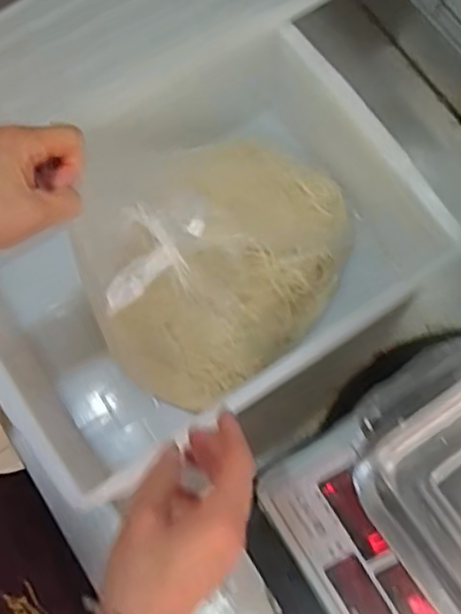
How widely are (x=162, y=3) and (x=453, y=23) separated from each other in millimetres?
445

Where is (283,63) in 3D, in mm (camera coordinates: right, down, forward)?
(49, -227, 609)

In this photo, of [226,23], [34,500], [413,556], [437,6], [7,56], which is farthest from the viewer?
[437,6]

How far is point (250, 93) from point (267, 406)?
1.076ft

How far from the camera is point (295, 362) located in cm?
55.6

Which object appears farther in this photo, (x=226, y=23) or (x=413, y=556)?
(x=226, y=23)

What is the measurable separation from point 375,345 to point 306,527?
24.4 cm

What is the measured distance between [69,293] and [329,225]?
0.925 feet

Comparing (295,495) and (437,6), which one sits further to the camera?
(437,6)

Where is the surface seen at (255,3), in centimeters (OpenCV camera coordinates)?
(2.4, -30.0, 64.5)

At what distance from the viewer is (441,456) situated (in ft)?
1.53

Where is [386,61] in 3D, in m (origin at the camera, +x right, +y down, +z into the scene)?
(0.178, -0.280, 0.750)

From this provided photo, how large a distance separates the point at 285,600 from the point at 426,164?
500mm

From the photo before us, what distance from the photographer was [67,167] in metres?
0.46

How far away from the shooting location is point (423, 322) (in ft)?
2.30

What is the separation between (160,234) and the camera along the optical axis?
20.98 inches

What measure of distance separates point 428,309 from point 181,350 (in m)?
0.27

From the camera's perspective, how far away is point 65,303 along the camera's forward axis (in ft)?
2.30

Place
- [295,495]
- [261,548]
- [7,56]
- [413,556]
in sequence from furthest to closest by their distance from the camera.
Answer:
[7,56] > [261,548] > [295,495] > [413,556]

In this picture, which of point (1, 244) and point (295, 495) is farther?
point (295, 495)

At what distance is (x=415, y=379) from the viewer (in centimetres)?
52.8

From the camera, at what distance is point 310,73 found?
2.010 ft

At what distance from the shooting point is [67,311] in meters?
0.70
